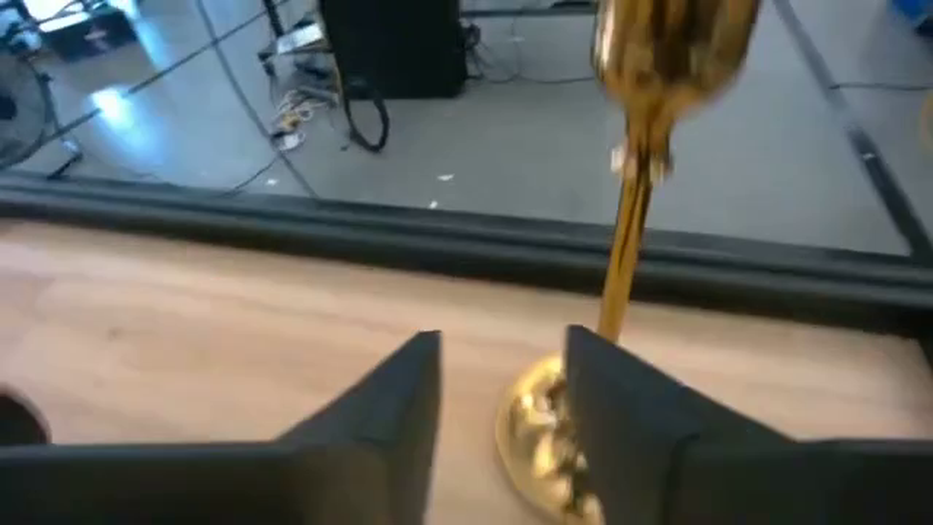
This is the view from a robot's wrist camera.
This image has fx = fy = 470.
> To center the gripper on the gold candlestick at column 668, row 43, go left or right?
Right.
